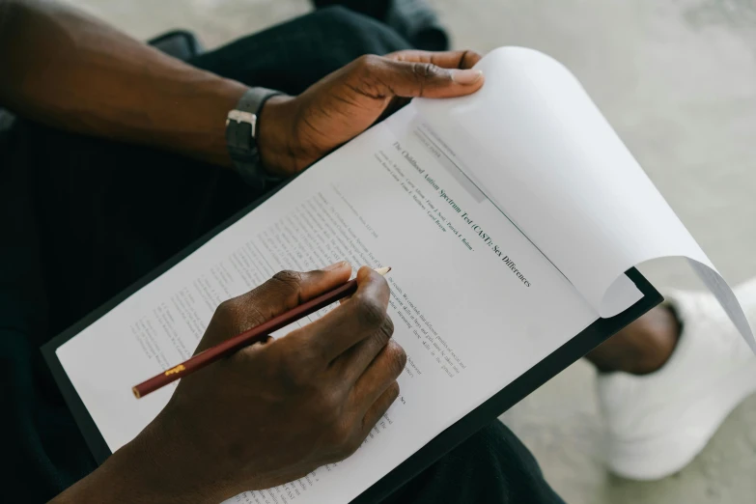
Given the white paper at pixel 374,229 and the red pencil, the farther one from the lens is the white paper.
Looking at the silver wristwatch and the black clipboard, the one further back is the silver wristwatch.
From where the picture was taken, the spot at 424,374 is about 515 mm away.
